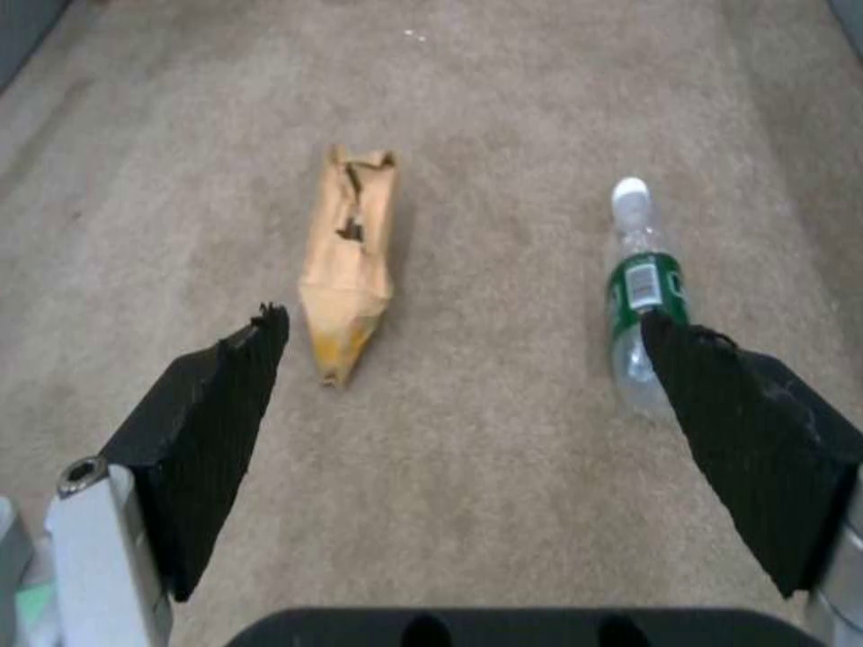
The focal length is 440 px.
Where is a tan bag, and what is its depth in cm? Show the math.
Position in the image: (346, 284)
Edges: (304, 264), (386, 267)
Apparent size = √((386 − 304)² + (267 − 264)²) = 82 px
Real size ≈ 7.2 cm
Distance = focal length × real size / apparent size = 440 × 7.2 / 82 = 38.6 cm
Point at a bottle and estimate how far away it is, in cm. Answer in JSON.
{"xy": [645, 281], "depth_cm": 32.1}
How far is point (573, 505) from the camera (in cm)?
31.8
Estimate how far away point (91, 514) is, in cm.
6.1
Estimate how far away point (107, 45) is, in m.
0.756
